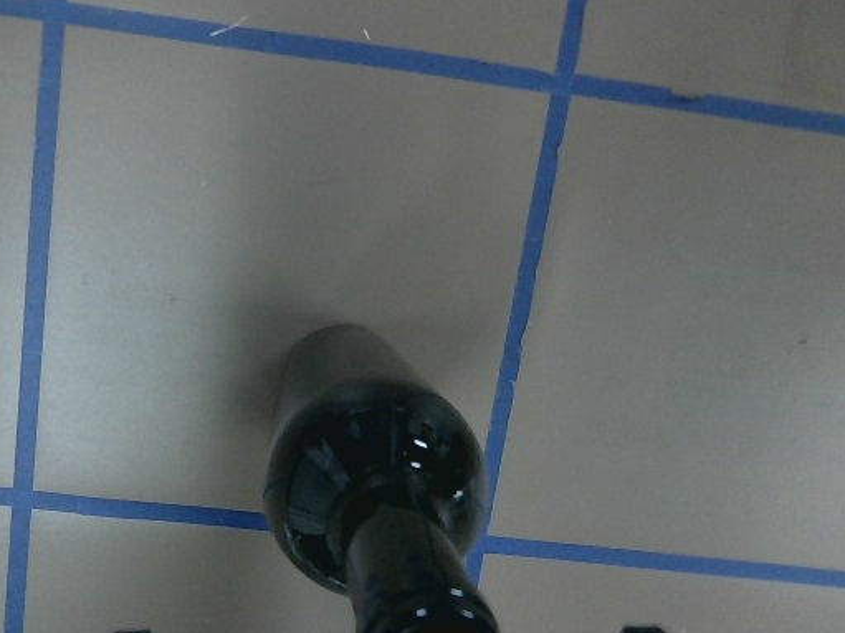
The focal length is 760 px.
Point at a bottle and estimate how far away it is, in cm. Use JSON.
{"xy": [377, 499], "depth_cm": 21.2}
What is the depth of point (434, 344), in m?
0.39
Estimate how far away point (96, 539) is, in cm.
40.2
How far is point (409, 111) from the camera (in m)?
0.37
